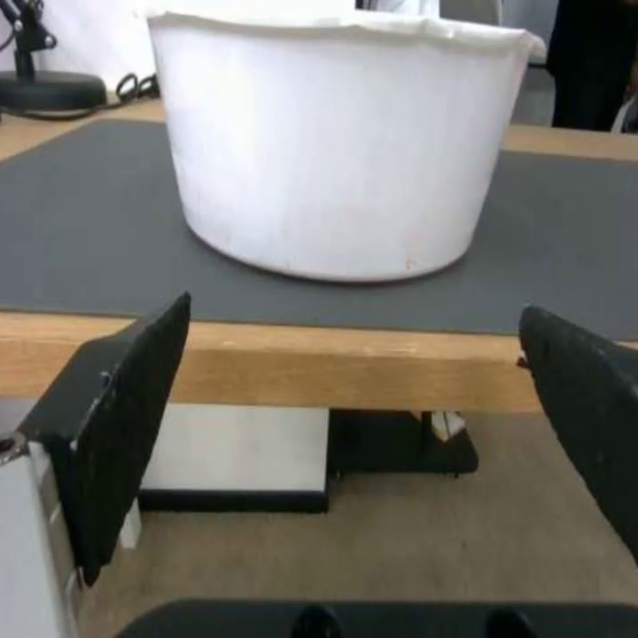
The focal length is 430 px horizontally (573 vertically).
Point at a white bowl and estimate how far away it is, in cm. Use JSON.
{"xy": [337, 140], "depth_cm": 19.3}
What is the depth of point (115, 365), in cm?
9.4
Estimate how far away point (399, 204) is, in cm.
21.3
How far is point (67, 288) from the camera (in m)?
0.210
